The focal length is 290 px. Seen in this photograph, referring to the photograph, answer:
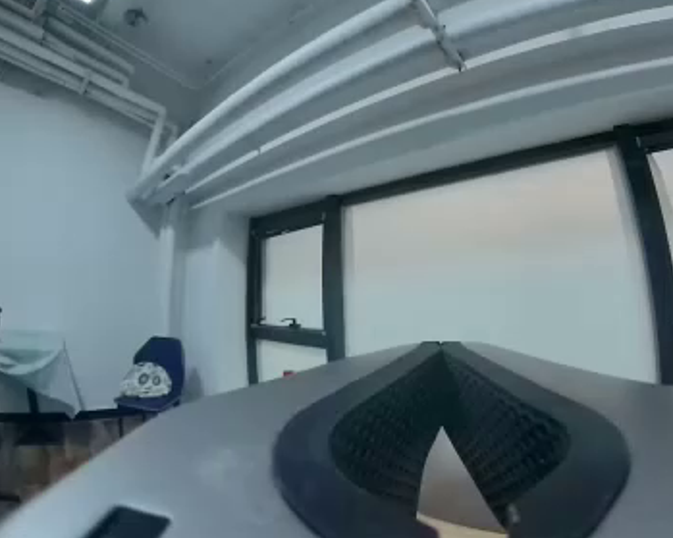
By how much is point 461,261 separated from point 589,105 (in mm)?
897

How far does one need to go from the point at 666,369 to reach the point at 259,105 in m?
2.032

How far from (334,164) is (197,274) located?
1577 mm

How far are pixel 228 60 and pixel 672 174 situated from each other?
10.786 ft

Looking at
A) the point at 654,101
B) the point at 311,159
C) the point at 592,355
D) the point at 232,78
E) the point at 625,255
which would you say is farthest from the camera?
the point at 232,78

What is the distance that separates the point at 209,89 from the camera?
248.5cm

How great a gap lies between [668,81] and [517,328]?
1193 mm

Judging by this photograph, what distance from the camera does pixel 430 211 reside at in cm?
143.6

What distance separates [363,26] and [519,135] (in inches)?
30.27

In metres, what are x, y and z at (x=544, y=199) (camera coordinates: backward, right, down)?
(-1.042, 0.912, -0.282)

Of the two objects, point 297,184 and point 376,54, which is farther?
point 297,184

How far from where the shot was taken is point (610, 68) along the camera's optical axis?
58.8 centimetres

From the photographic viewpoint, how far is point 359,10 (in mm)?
1289

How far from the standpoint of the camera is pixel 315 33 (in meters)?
1.524

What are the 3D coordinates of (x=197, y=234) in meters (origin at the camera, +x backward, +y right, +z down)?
(-2.519, -1.183, -0.255)

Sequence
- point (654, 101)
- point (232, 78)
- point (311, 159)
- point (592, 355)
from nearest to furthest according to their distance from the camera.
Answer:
point (654, 101)
point (592, 355)
point (311, 159)
point (232, 78)

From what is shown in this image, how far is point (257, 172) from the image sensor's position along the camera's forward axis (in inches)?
77.76

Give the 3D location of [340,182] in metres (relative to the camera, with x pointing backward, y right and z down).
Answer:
(-1.607, 0.008, -0.480)

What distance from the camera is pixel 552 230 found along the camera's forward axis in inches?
40.26

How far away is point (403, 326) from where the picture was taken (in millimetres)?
1524

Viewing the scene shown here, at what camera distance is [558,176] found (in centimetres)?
99.4

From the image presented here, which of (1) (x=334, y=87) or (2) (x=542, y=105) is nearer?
(2) (x=542, y=105)
